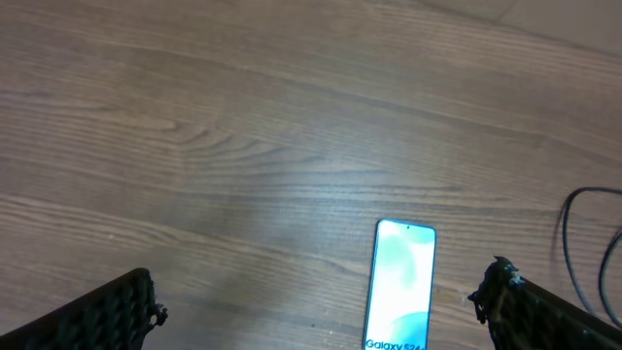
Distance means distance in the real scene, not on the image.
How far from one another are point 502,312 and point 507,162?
0.41 metres

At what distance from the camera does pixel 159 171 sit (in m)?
0.37

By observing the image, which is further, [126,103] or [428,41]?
[428,41]

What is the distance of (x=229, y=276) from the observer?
0.36m

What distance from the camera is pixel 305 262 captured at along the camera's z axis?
375mm

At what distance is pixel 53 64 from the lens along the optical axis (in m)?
0.37

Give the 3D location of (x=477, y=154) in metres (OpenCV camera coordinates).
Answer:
(0.225, -0.030, 0.425)

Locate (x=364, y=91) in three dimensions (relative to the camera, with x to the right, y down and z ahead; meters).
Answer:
(0.071, -0.112, 0.419)

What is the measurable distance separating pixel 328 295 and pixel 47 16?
481 millimetres

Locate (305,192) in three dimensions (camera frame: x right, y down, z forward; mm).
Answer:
(-7, 21, 388)

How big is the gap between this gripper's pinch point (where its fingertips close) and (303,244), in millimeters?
287

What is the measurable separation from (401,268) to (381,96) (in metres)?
0.22

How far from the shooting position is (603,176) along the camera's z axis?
444mm

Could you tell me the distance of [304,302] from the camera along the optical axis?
368mm

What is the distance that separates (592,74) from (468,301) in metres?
0.39

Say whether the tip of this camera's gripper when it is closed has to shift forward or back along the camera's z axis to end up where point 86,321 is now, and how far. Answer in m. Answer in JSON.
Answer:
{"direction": "back", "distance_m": 0.032}

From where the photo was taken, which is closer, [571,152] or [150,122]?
[150,122]

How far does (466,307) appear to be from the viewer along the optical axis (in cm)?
39.1

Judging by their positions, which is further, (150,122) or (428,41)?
(428,41)

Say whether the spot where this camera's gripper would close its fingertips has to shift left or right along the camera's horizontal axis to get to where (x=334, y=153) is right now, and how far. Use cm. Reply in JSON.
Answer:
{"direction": "right", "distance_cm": 3.0}

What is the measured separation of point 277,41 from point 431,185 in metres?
0.28

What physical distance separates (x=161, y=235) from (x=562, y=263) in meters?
0.51

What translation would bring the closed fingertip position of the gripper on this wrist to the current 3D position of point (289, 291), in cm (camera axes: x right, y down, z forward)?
(-2.5, 10.0, 27.2)

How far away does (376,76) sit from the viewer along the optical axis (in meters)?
0.42

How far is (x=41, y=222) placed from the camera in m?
0.35
